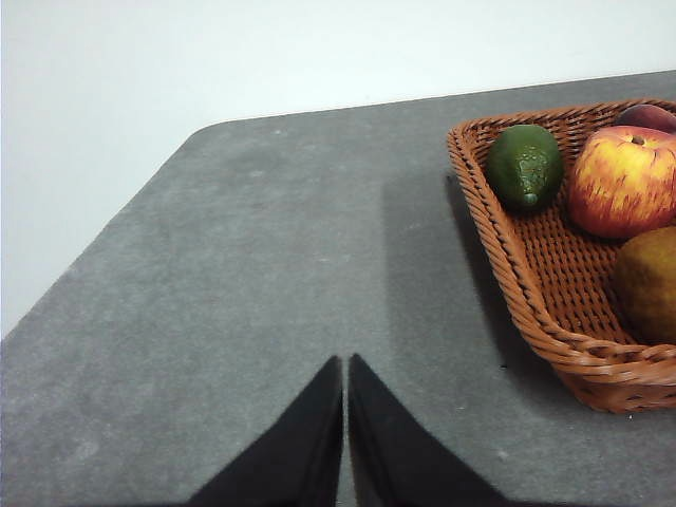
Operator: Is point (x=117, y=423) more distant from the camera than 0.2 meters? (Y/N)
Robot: Y
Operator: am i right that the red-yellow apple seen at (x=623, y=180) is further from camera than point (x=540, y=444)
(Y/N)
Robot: Y
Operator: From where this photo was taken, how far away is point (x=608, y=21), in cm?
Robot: 63.9 centimeters from the camera.
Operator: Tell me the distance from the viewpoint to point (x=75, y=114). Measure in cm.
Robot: Close to 73.2 centimeters.
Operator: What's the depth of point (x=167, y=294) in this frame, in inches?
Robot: It's 14.5 inches away.
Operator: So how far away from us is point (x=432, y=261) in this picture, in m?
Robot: Roughly 0.360 meters from the viewpoint.
